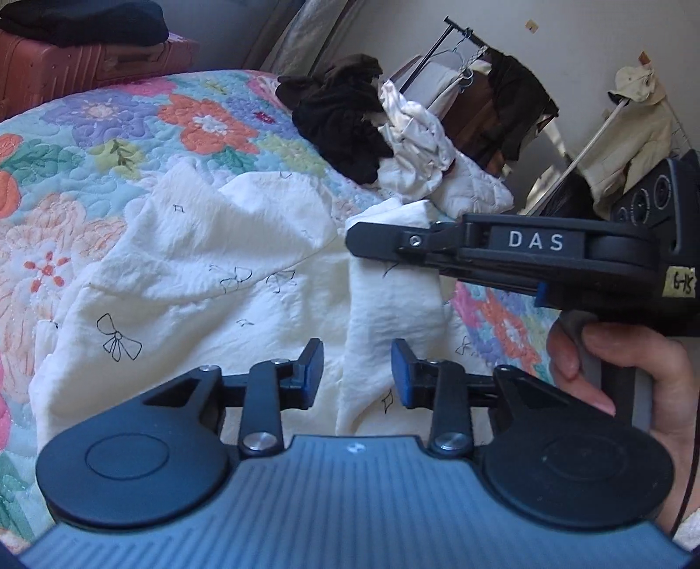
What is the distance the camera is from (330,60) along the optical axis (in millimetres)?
1202

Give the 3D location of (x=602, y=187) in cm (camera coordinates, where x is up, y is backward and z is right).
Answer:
(34.0, -101.6, 101.7)

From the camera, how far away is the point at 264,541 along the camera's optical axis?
0.04 metres

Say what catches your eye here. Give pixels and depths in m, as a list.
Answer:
- clothes rack (471, 36): 1.027 m
- cloth (393, 315): 0.158 m
- floral quilt (131, 127): 0.292 m

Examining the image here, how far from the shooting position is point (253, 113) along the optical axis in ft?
1.76

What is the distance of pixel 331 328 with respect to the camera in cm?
26.0

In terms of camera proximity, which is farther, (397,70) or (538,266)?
(397,70)

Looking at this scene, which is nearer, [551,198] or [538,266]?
[538,266]

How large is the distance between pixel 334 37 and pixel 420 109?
808 millimetres

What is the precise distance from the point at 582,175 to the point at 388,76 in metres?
0.98

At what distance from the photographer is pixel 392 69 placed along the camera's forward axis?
51.05 inches

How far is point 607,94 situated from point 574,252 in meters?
1.81

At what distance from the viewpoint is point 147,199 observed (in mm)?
250

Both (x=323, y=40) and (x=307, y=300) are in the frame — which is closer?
(x=307, y=300)

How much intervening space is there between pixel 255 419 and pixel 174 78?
23.78 inches

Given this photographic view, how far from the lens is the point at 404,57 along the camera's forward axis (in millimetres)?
1264

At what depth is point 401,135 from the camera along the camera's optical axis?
68.2 cm

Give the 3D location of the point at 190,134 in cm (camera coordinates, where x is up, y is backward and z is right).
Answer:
(17.5, -35.6, -21.0)
